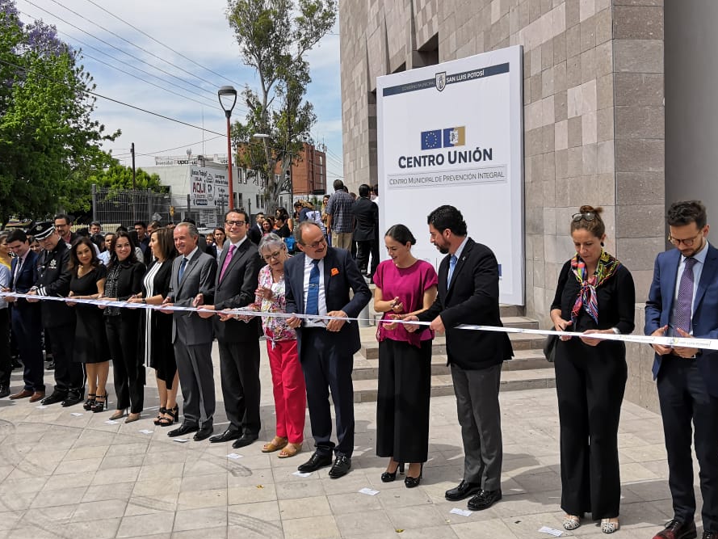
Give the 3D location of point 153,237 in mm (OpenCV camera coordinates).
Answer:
(-2036, -315, 6824)

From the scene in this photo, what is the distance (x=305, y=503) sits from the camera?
4726 mm

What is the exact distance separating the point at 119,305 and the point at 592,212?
4633 millimetres

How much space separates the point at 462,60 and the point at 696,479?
19.5 ft

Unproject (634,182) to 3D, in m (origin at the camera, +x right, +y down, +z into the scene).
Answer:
(2.79, -0.88, 6.88)

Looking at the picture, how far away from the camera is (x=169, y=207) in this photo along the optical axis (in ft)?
71.8

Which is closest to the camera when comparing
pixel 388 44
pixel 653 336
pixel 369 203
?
pixel 653 336

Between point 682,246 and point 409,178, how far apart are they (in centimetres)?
622

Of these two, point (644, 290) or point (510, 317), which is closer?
point (644, 290)

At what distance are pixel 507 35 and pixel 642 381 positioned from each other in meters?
4.94

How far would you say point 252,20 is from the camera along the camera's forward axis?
2894cm

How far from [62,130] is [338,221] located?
19.6 meters

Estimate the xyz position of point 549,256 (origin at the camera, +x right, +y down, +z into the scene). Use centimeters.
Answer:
(230, -16, 822)

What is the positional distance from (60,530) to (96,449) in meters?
1.69

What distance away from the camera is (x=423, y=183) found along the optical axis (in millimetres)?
9562

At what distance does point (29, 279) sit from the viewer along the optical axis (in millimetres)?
8105

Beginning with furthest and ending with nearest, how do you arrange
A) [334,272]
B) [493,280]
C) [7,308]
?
[7,308] → [334,272] → [493,280]

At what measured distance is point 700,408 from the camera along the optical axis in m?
3.77

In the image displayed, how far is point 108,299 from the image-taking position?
23.0 feet

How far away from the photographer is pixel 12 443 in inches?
252

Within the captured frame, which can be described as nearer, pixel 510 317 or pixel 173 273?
pixel 173 273

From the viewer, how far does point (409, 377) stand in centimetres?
493
